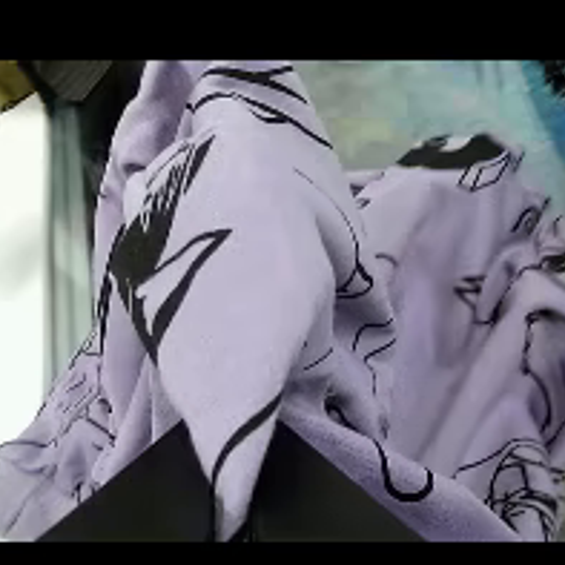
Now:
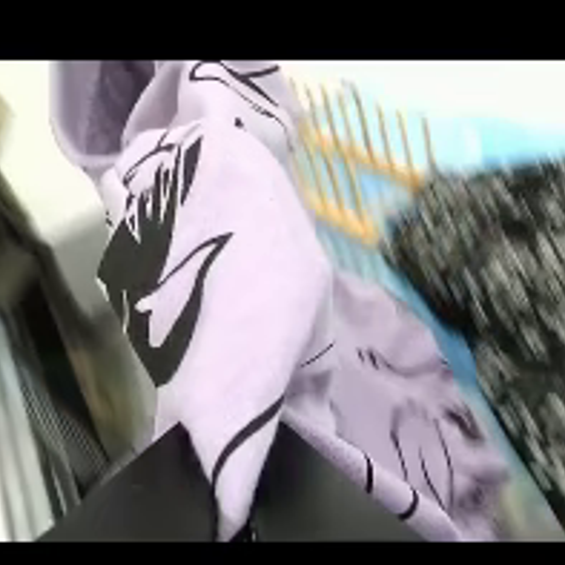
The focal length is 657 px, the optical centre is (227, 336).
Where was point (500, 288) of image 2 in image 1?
out of view
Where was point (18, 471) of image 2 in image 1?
[65, 269]
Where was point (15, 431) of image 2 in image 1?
[67, 230]
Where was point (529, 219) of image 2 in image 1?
out of view
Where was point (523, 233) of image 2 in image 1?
out of view
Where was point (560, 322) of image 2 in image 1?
out of view
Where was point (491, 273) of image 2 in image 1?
out of view
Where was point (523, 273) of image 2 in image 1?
out of view
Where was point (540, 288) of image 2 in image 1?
out of view
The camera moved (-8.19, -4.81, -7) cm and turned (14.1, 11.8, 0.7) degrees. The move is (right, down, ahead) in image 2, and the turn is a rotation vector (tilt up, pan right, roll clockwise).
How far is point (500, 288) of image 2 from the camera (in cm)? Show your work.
Same point in image 1: out of view, so can't triangulate
Depth by eye ~ 52.1 cm
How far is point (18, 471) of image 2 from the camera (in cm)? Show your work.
Same point in image 1: (65, 269)
Lens distortion: small
With the camera's turn undone = (65, 269) rotated by (-14.1, -11.8, -0.7) degrees = (-90, 436)
Parallax in x = -90 - 18 = -108 px
Pixels from centre = -90 - 227 = -317 px
Depth = (focal length * move right - pixels from centre * move ahead) / parallax = (657 * (-8.19) - (-317) * (-7)) / (-108) = (-5380.83 - 2219) / (-108) = -7599.83 / (-108) = 70.4 cm
